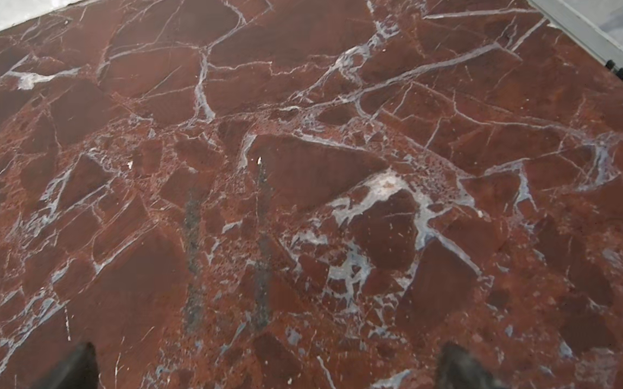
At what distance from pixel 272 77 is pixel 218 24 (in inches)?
3.49

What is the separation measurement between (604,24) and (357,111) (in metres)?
0.244

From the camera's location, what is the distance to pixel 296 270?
0.226 metres

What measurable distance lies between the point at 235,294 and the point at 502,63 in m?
0.243

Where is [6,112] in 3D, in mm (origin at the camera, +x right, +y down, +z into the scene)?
(-284, -70, 300)

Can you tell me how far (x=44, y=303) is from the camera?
0.738 feet

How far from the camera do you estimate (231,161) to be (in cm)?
26.2

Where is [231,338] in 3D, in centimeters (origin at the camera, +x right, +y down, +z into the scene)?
(-4.7, 7.5, 21.2)

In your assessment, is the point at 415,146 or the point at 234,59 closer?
the point at 415,146

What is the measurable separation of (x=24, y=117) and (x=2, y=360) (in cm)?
19.4

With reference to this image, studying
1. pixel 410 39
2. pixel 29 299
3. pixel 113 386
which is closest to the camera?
pixel 113 386

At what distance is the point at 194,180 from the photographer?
0.842 feet

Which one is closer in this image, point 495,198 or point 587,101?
point 495,198

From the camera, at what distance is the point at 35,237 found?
0.245 metres

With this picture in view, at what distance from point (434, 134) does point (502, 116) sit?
0.046 m

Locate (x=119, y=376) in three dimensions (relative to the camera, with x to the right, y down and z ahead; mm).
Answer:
(-110, 96, 206)

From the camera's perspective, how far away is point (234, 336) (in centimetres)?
21.3

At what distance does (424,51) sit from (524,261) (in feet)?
0.516

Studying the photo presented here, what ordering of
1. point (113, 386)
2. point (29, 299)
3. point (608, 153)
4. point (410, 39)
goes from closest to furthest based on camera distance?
point (113, 386)
point (29, 299)
point (608, 153)
point (410, 39)

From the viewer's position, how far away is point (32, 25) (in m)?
0.353

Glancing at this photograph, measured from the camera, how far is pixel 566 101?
0.866 ft

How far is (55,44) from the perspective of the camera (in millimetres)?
337

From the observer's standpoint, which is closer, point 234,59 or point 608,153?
point 608,153
